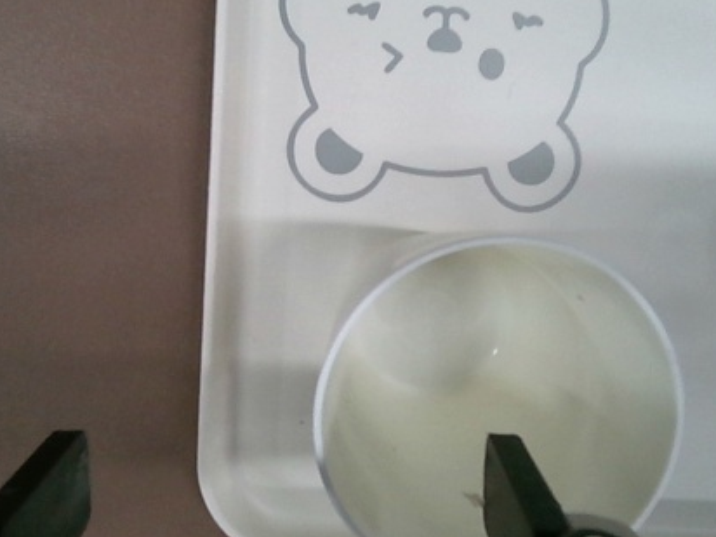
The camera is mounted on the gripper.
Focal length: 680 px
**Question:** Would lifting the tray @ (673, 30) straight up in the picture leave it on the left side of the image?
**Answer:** no

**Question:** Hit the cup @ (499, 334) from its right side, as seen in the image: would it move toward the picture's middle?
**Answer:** yes

